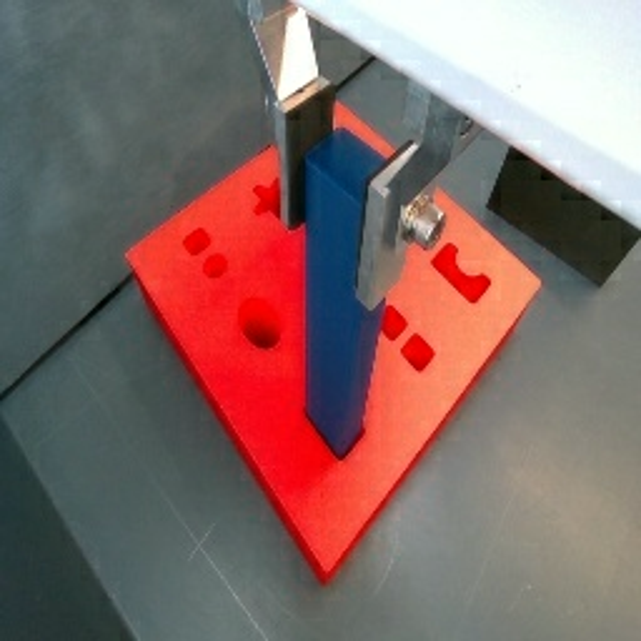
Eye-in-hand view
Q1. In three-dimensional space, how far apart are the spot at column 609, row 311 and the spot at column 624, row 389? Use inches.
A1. 2.4in

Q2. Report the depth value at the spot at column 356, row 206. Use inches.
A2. 5.2in

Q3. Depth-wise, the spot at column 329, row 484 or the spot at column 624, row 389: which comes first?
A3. The spot at column 329, row 484

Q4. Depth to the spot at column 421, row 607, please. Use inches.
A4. 9.9in

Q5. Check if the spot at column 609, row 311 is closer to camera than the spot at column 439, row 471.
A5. No

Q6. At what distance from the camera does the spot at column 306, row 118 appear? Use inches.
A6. 5.4in

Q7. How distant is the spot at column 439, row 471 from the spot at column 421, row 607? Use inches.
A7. 2.8in

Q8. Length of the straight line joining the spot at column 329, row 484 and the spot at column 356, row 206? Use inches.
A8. 5.6in

